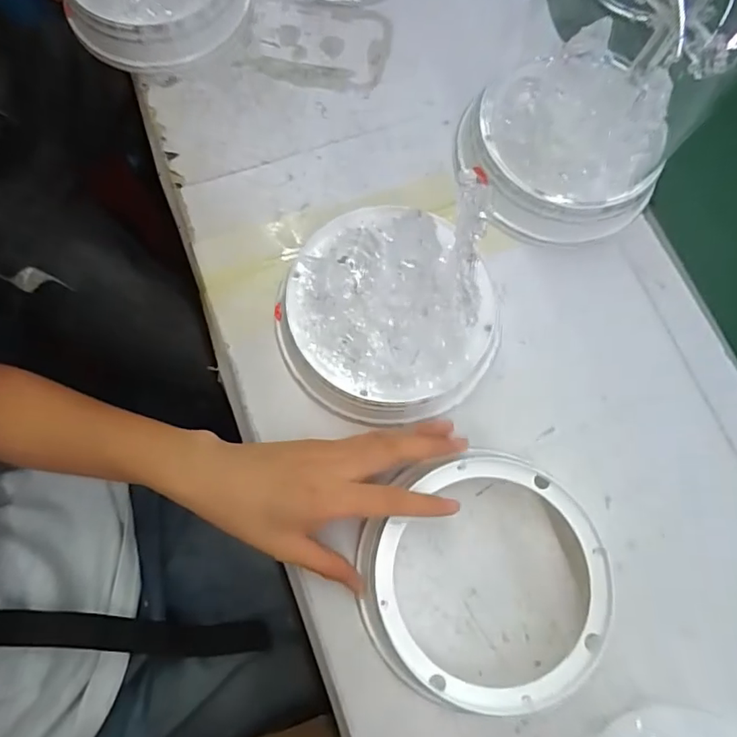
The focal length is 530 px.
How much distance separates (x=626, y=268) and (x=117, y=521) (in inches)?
18.43

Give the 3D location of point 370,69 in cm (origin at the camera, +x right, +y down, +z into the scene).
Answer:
(0.1, -24.9, 44.6)

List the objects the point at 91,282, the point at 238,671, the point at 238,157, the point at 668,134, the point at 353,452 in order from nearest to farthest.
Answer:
the point at 353,452
the point at 668,134
the point at 238,157
the point at 238,671
the point at 91,282

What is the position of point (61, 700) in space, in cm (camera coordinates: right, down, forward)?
(-23.5, 25.4, 39.6)

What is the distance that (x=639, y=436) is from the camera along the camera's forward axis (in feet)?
1.229

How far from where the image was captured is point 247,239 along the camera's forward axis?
1.318 feet

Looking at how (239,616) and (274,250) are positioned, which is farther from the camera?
(239,616)

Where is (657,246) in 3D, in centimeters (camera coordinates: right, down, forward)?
(21.4, -9.1, 40.9)

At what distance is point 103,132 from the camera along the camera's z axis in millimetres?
634

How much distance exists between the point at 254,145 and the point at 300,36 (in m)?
0.115

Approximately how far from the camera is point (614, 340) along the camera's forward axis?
15.40 inches

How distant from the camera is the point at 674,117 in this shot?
361 millimetres

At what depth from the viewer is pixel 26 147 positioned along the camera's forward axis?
0.624m

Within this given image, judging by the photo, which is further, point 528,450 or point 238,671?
point 238,671

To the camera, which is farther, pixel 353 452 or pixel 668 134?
pixel 668 134

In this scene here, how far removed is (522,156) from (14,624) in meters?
0.486

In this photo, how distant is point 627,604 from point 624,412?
0.409 feet

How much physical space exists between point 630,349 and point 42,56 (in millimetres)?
692

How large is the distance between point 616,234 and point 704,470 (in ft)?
0.579

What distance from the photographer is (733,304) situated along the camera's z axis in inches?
22.15

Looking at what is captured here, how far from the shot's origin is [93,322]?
580 mm

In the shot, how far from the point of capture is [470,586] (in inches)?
13.58

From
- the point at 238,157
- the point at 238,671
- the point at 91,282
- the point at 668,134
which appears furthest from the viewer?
the point at 91,282
